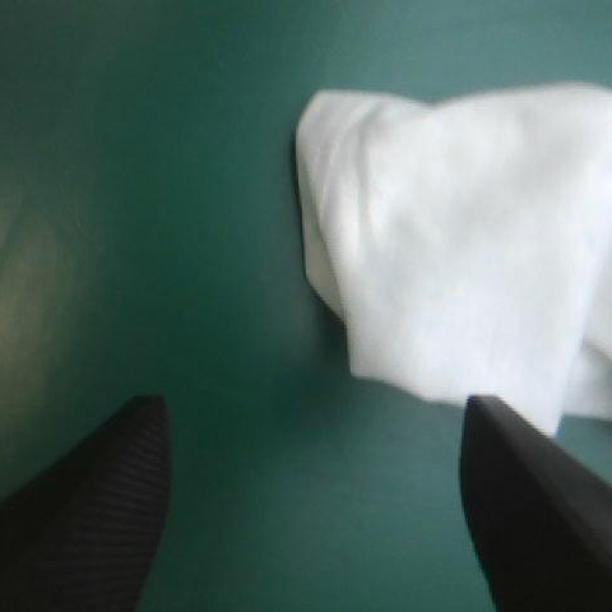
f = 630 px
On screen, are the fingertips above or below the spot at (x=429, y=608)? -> above
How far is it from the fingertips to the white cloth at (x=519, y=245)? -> 9.0 cm
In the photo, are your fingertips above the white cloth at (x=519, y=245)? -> no
